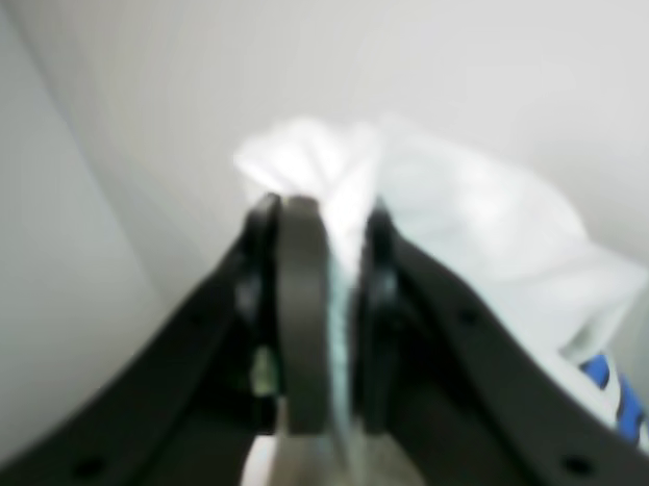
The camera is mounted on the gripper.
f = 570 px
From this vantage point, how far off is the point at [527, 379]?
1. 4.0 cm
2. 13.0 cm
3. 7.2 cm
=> 3
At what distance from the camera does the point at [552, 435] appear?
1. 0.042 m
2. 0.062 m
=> 2
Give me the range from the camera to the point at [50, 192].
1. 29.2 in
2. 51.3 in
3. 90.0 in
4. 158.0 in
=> 1
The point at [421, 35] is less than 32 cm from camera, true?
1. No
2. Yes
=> 1
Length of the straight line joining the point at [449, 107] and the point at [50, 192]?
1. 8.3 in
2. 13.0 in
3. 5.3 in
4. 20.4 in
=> 4
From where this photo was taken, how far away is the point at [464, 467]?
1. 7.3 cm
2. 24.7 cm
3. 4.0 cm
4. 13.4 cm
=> 1
